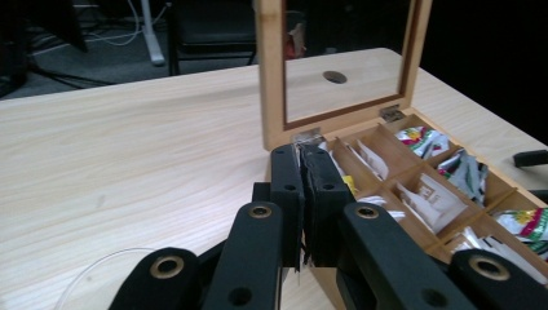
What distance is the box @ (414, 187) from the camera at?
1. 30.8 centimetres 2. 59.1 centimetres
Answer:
1. 30.8 centimetres
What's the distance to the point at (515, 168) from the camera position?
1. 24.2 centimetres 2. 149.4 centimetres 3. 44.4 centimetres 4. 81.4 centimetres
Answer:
3. 44.4 centimetres
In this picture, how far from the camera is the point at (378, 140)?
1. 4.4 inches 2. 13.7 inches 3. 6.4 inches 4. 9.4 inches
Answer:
2. 13.7 inches
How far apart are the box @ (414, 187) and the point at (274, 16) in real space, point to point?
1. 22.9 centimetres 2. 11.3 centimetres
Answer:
1. 22.9 centimetres
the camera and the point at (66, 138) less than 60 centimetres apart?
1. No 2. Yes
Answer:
2. Yes
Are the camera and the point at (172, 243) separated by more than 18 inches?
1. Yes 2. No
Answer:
2. No
